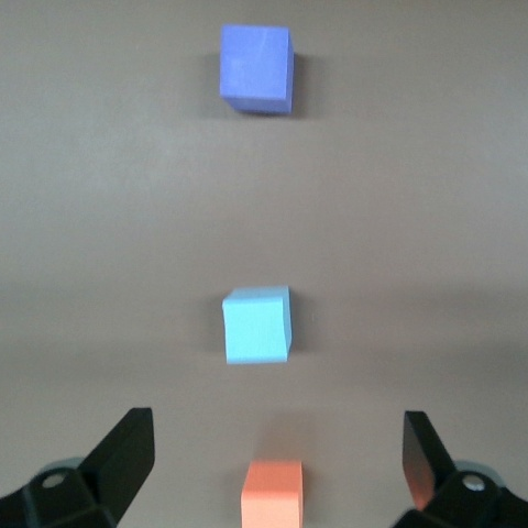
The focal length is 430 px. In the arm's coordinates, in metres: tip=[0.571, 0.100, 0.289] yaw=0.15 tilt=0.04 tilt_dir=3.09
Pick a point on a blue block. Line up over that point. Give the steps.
Blue block: at (255, 52)
Where the gripper would land: (308, 291)
Error right in the picture ≈ -0.040 m
Error up in the picture ≈ 0.222 m
Picture right, in the arm's axes = (cos(yaw), sin(yaw)) = (cos(0.15), sin(0.15)) = (0.989, 0.149)
Picture up, in the arm's axes = (-sin(yaw), cos(yaw)) = (-0.149, 0.989)
Move = error right × picture right + error up × picture up = -0.040 × (0.989, 0.149) + 0.222 × (-0.149, 0.989) = (-0.073, 0.214) m
Target = tip + move = (0.571, 0.100) + (-0.073, 0.214) = (0.498, 0.314) m
Distance to move = √((-0.073)² + 0.214²) = 0.226 m
Lined up to begin with (within 0.02 m)? 0.226 ≥ 0.02, so no
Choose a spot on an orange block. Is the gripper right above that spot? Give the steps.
Orange block: at (272, 492)
Where the gripper would land: (308, 291)
Error right in the picture ≈ -0.039 m
Error up in the picture ≈ -0.206 m
Picture right, in the arm's axes = (cos(yaw), sin(yaw)) = (cos(0.15), sin(0.15)) = (0.989, 0.149)
Picture up, in the arm's axes = (-sin(yaw), cos(yaw)) = (-0.149, 0.989)
Move = error right × picture right + error up × picture up = -0.039 × (0.989, 0.149) + (-0.206) × (-0.149, 0.989) = (-0.008, -0.210) m
Target = tip + move = (0.571, 0.100) + (-0.008, -0.210) = (0.563, -0.110) m
Distance to move = √((-0.008)² + (-0.210)²) = 0.210 m
Lined up (within 0.02 m)? 0.210 ≥ 0.02, so no
